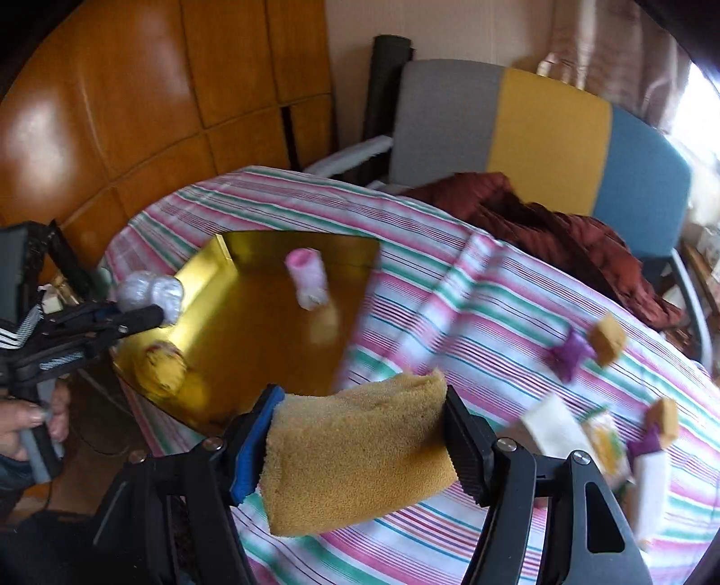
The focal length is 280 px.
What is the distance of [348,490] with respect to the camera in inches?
3.29

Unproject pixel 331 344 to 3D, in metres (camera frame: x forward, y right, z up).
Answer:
(0.305, -0.029, -0.033)

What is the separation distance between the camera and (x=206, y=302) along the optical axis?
36.6 centimetres

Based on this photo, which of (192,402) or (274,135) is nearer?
(192,402)

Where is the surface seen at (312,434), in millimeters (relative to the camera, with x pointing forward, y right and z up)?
(87, -15, -40)

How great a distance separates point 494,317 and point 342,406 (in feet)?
0.905

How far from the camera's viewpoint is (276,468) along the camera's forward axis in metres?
0.079

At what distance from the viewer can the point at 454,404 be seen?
0.321 ft

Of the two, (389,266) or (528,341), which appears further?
(389,266)

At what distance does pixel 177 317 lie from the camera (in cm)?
20.0

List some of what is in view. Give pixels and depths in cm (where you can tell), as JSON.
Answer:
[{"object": "cream box", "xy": [555, 425], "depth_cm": 17.6}, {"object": "small yellow sponge cube", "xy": [607, 338]}, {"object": "yellow snack packet", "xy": [605, 439]}, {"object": "rust-red cloth", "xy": [540, 221], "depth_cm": 45.4}, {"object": "pink-and-white roll", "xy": [308, 277], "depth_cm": 30.8}, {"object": "white block", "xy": [650, 482]}]

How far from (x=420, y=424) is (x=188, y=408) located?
0.919 feet

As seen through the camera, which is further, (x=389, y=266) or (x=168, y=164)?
(x=168, y=164)

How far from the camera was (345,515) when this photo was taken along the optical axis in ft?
0.268

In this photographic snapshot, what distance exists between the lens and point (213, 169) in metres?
0.857

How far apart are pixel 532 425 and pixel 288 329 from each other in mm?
277

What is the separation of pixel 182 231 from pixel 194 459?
24.86 inches

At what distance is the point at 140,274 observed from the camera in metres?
0.184
